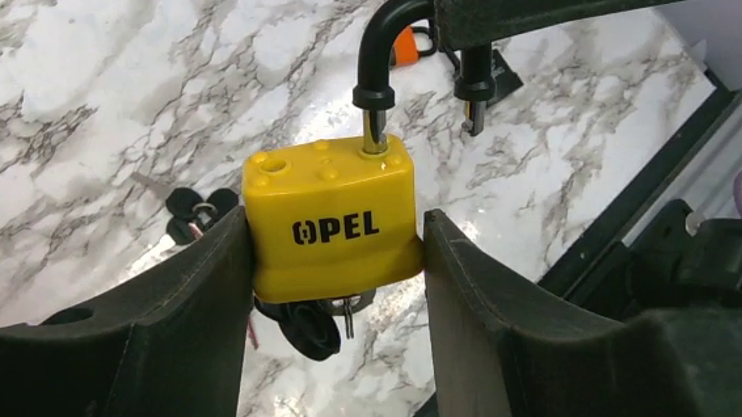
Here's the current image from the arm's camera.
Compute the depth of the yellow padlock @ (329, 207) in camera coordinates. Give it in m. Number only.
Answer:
0.13
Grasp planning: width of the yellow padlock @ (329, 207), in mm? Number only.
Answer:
43
